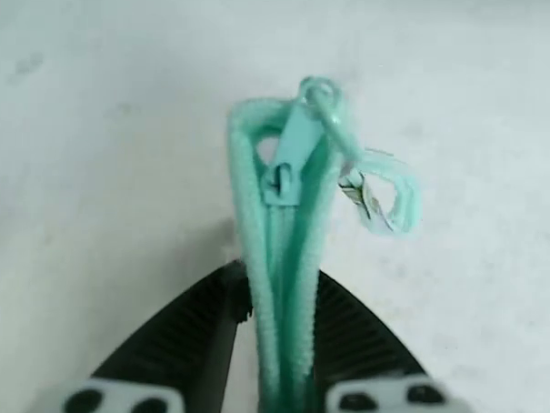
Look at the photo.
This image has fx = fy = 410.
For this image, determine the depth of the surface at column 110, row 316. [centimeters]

29.3 centimeters.

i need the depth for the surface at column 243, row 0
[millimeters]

320 millimeters.

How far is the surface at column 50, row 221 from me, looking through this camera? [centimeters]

30.8 centimeters.

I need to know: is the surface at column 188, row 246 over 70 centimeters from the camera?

Nope.

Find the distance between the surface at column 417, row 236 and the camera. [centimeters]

28.3 centimeters.

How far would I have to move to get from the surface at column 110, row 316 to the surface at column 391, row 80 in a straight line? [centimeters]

26.4 centimeters.

